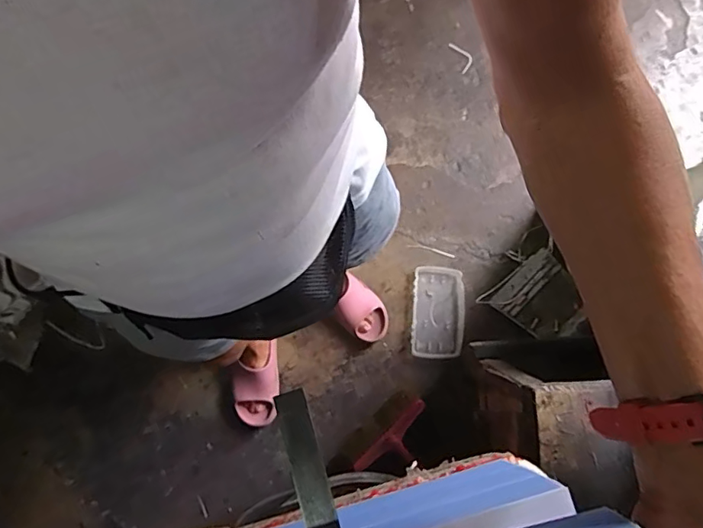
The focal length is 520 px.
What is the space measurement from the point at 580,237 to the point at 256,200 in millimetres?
195

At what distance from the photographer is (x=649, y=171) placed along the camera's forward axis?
0.869 feet

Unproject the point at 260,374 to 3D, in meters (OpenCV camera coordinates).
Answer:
(-0.233, 0.286, 1.341)

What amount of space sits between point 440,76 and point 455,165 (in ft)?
1.018

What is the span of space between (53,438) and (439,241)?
3.919ft

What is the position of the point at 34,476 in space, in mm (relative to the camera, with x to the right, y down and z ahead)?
(-838, 563, 1390)

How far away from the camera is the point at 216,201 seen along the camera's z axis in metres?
0.310

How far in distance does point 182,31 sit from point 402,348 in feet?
4.252

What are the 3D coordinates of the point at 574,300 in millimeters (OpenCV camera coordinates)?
(621, 102, 1422)

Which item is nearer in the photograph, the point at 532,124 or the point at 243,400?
the point at 532,124

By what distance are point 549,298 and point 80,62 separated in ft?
4.738

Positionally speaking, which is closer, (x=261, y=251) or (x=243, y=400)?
(x=261, y=251)

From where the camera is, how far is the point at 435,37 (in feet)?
5.502

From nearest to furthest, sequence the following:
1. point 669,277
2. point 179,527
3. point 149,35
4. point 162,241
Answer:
point 149,35
point 669,277
point 162,241
point 179,527

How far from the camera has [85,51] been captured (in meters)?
0.176

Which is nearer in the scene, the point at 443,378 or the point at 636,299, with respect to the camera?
the point at 636,299

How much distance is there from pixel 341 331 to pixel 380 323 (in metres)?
0.114

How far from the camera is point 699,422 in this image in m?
0.252

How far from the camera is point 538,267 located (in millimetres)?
1471

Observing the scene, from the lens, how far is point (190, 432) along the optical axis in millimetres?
1405

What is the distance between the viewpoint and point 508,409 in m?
0.953

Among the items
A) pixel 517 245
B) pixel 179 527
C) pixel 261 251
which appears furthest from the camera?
pixel 517 245

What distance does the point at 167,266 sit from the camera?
13.67 inches
